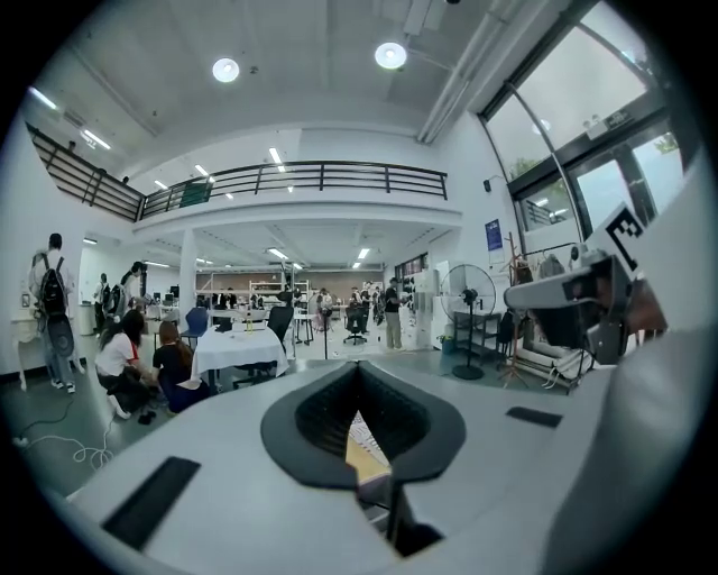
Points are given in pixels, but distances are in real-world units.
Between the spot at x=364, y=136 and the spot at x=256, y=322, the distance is 4.113 m.
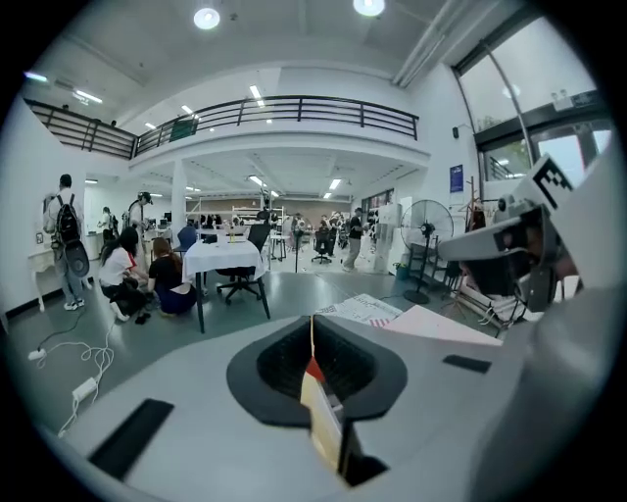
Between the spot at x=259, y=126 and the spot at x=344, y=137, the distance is 1.568 m.
